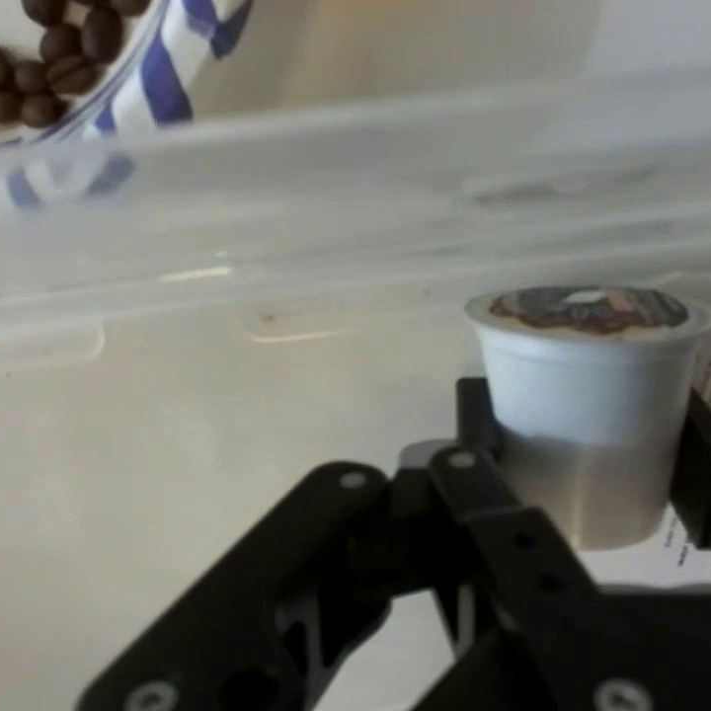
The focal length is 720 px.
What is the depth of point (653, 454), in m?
0.144
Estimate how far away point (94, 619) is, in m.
0.196
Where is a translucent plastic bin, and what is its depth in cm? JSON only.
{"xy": [353, 147], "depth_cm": 18.5}
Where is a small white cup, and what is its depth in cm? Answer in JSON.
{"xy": [591, 395], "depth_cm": 13.7}
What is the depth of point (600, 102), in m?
0.185
